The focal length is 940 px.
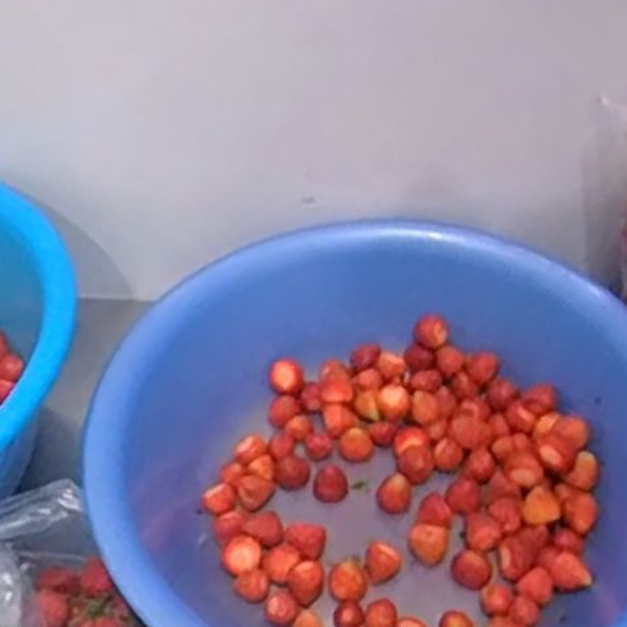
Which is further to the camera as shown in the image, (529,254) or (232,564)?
(529,254)

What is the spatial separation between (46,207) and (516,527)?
1.572ft

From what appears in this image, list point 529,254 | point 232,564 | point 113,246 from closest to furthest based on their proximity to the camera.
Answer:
1. point 232,564
2. point 529,254
3. point 113,246

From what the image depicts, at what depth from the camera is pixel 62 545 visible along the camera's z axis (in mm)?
653

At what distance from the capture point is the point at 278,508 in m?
0.72

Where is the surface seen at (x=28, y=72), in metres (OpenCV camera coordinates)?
(-0.227, -0.193, 0.765)

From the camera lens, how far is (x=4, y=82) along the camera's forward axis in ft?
2.53

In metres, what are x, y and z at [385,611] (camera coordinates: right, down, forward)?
(0.050, 0.207, 0.643)

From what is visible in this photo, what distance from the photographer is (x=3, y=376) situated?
0.77 m

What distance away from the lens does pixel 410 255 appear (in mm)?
768

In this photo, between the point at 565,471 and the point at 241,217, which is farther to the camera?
the point at 241,217

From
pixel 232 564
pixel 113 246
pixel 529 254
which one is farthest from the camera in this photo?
pixel 113 246

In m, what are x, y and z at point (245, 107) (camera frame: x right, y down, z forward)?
(-0.058, -0.177, 0.817)

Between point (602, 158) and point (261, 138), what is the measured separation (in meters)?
0.30

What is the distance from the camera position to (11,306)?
0.80 meters

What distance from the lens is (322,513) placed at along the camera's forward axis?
0.71 m

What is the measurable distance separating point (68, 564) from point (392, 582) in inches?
9.03

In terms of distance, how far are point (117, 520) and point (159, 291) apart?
33.1 centimetres

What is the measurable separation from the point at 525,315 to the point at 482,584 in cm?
21.4

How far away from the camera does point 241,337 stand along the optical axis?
0.76m

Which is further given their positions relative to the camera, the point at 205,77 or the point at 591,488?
the point at 205,77

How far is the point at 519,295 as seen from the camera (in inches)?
29.24

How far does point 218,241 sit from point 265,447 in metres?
0.23
